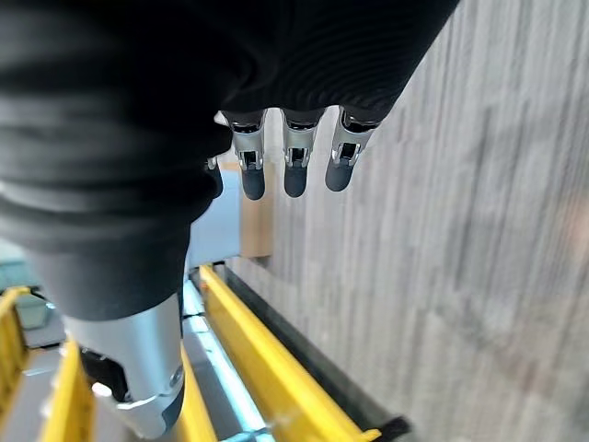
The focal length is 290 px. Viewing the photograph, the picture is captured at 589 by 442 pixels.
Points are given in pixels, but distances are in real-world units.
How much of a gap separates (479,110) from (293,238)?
0.730 m

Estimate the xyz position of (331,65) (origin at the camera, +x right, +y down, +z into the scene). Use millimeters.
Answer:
(12, -39, 68)

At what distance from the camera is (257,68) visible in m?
0.060

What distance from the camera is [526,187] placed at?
18.19 inches

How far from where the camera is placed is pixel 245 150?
0.506ft

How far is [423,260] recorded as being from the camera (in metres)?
0.643

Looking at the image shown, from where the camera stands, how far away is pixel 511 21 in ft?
1.425

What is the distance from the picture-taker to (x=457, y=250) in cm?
57.5

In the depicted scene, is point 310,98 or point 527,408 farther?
point 527,408

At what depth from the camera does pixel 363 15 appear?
2.19 inches

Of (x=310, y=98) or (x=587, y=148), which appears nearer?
(x=310, y=98)

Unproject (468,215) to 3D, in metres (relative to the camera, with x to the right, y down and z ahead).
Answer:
(0.352, -0.038, 0.546)

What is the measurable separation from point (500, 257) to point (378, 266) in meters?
0.284

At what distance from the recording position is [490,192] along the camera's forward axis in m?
0.509

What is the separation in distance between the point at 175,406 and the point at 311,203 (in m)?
0.941

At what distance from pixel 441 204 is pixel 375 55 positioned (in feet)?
1.994

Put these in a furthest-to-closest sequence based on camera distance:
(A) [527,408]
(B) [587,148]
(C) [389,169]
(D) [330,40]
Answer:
(C) [389,169], (A) [527,408], (B) [587,148], (D) [330,40]

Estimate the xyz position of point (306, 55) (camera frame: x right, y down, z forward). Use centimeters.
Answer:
(0.6, -4.0, 6.5)

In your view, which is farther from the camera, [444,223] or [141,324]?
[444,223]

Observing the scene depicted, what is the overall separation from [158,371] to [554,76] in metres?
0.590

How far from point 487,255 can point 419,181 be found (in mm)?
196

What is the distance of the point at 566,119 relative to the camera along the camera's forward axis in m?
0.405

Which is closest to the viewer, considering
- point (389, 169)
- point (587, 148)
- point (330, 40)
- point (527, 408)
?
point (330, 40)
